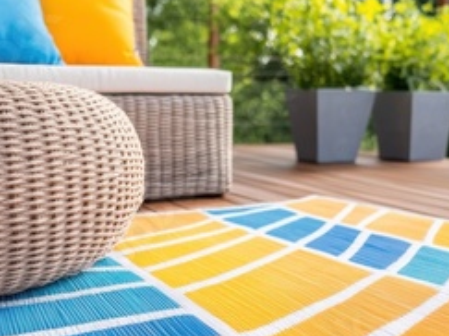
The gray square planter at column 329, row 122 is approximately 0.34 m in width.
From the lens, the potted green plant at column 322, row 65 is about 2.96 m away.
Between the gray square planter at column 329, row 122 and the yellow throw pillow at column 85, row 6, the greater distance from the camera belongs to the gray square planter.
